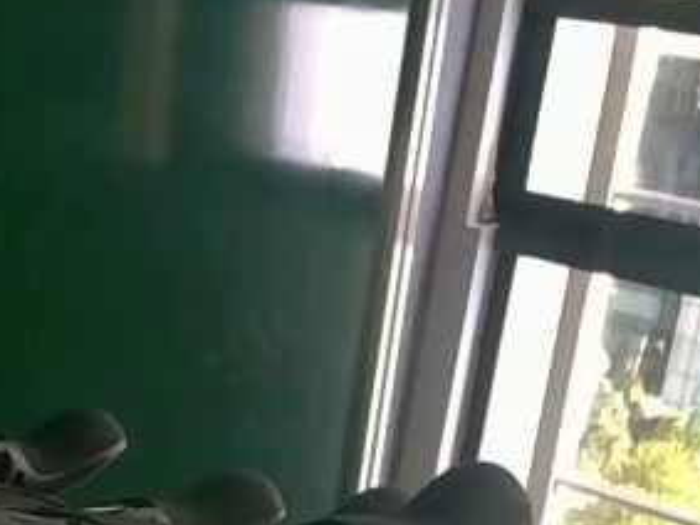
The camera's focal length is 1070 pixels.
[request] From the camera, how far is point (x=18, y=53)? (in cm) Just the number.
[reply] 40.1
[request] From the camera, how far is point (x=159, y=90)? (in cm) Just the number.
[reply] 48.5
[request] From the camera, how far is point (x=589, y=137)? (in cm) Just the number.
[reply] 278.5
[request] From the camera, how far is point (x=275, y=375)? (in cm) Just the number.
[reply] 64.0
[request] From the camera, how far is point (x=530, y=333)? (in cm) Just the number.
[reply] 285.8
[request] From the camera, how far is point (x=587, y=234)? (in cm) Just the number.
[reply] 269.8
